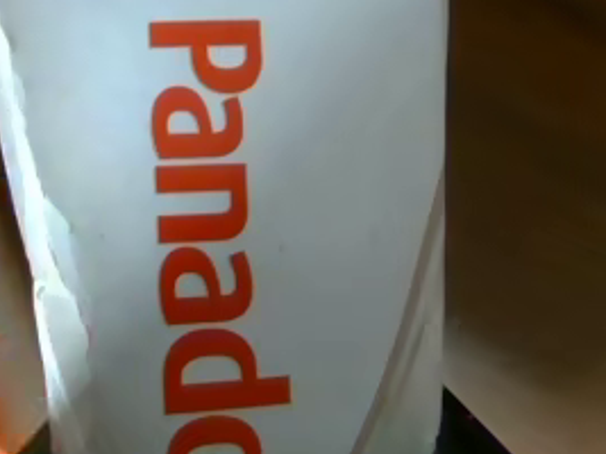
Euclidean distance the point at (541,409) to the point at (103,421) (centimeters)	8.6
the point at (598,318) camera range (centimeters)	12.0
the point at (373,396) distance from the point at (436,405) (centimeters)	0.8
camera depth of the point at (541,409) (centimeters)	13.0
depth at the point at (373,396) (centimeters)	7.5
Euclidean distance the point at (314,187) to the point at (598,318) (centimeters)	7.0
depth to the point at (441,55) (centimeters)	7.1
camera-to-point at (436,405) distance (centimeters)	7.9
